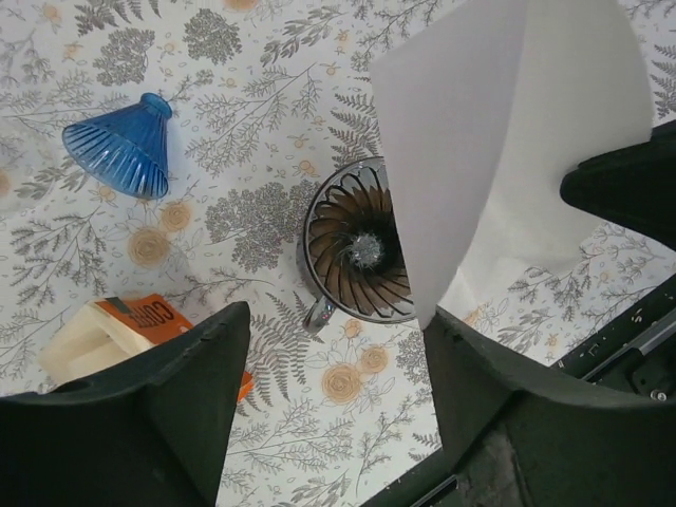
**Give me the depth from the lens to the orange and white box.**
11.3 in

